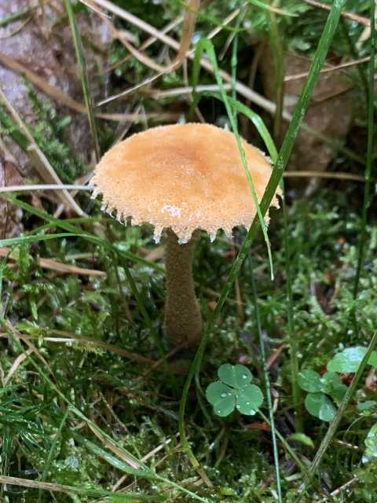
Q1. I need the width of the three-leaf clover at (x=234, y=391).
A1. The three-leaf clover at (x=234, y=391): about 11 millimeters.

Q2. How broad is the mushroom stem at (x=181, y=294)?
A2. Around 6 millimeters, I'd say.

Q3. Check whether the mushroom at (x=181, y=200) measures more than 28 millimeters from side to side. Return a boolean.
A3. true

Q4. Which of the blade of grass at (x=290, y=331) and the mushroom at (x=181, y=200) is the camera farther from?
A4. The blade of grass is farther.

